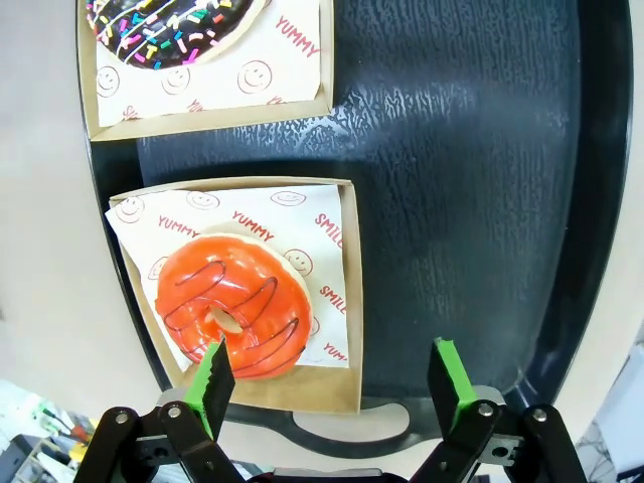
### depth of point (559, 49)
About 0.137 metres

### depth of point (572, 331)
About 0.182 metres

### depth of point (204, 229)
About 0.172 metres

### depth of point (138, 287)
About 0.194 metres

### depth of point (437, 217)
About 0.185 metres

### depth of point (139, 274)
About 0.191 metres

